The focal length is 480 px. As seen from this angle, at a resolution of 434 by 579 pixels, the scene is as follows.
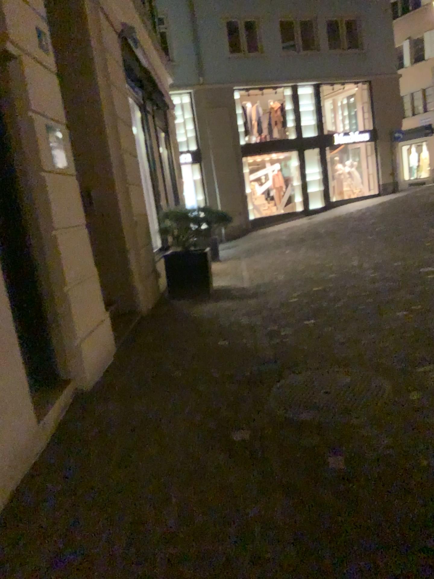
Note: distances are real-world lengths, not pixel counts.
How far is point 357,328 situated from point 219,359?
1.13m

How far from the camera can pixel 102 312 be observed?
3787 millimetres

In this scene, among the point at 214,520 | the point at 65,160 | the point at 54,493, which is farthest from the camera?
the point at 65,160

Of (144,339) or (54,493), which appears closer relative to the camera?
(54,493)

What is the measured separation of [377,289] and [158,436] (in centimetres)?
298

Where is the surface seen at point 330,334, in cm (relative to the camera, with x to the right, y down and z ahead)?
(89, 40, 380)

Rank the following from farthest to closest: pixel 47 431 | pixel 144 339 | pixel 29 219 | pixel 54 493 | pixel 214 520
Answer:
1. pixel 144 339
2. pixel 29 219
3. pixel 47 431
4. pixel 54 493
5. pixel 214 520

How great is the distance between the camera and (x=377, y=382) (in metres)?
2.82

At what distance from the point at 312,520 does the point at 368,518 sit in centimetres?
21

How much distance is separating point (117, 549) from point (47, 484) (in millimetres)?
592

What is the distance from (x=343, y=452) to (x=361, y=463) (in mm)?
119

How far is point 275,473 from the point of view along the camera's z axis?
2.15 meters

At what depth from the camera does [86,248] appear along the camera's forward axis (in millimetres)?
3729

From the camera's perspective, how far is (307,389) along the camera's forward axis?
2.92 m

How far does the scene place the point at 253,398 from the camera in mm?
2908

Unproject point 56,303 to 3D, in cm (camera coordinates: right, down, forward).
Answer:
(-106, 13, 323)

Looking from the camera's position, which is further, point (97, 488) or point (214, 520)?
point (97, 488)

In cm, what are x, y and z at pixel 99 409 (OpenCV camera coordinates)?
(-71, 76, 293)

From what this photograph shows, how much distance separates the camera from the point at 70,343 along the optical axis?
3.29 m

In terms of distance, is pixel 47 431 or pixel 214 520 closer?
pixel 214 520

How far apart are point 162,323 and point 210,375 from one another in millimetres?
1667

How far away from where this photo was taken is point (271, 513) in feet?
6.21

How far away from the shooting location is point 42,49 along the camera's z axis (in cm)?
328
